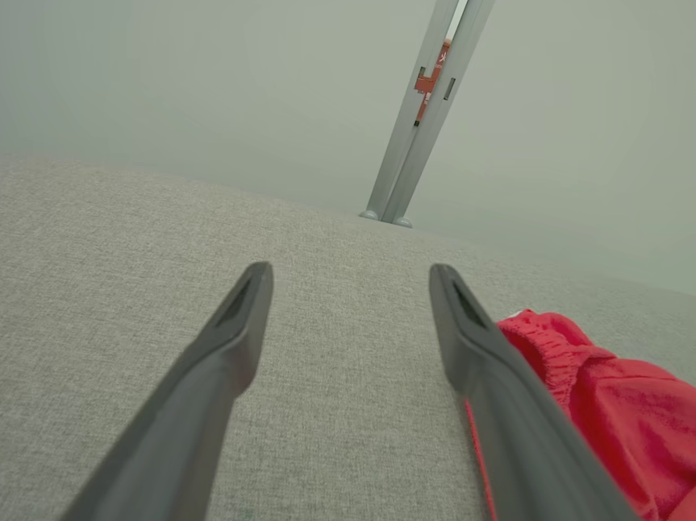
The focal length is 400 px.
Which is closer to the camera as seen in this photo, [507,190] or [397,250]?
[397,250]

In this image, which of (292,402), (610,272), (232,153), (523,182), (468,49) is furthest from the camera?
(610,272)

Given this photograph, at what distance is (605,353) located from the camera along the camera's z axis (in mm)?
221

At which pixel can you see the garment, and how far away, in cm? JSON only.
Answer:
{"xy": [629, 429], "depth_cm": 21.2}

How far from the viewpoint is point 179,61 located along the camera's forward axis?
1.915 feet

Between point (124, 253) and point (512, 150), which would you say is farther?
point (512, 150)

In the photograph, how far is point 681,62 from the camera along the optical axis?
2.083 ft

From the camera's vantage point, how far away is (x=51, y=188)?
0.31m

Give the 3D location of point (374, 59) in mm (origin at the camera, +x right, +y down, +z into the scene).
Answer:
(42, -312, 602)

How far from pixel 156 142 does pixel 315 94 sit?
280mm

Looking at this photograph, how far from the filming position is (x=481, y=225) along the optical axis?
78.7cm

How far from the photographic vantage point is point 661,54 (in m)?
0.62

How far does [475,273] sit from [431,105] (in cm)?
38.0

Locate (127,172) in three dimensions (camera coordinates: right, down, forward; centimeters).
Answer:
(-21.6, -8.6, 37.6)

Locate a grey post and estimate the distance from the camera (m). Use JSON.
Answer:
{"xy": [423, 100], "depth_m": 0.645}

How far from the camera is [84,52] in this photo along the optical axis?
0.57 meters

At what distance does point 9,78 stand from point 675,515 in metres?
0.89

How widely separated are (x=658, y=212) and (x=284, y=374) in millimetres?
895

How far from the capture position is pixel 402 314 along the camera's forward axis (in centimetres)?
29.0
